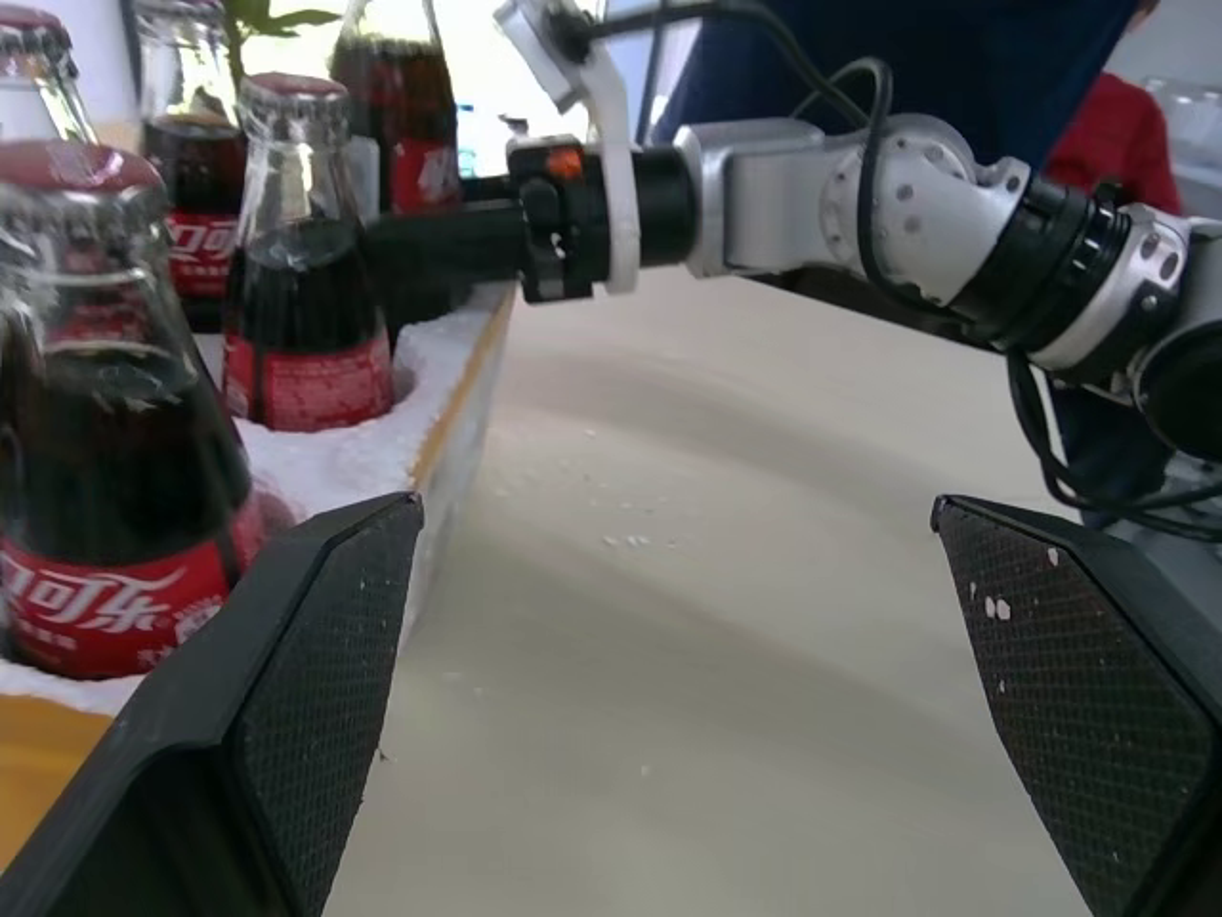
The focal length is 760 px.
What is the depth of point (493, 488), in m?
0.367
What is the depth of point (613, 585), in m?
0.329
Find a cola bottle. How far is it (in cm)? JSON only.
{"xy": [128, 511], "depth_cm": 14.8}
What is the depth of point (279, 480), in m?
0.204
